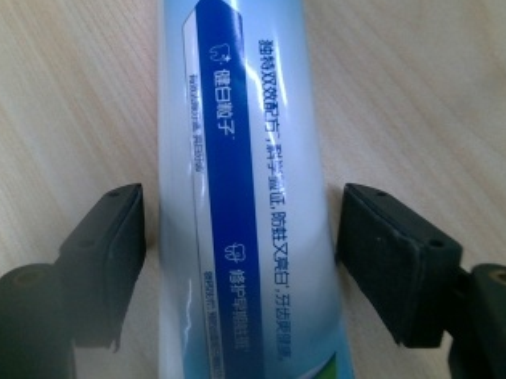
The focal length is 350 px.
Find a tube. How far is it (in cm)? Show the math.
Location: (251, 318)
Edges: (159, 185), (323, 185)
Apparent span = 323 - 159 = 164 px
True span ≈ 4.3 cm
Depth = focal length * true span / apparent span = 350 * 4.3 / 164 = 9.2 cm
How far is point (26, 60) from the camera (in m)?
0.12
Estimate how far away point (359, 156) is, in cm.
11.0
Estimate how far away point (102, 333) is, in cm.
6.9
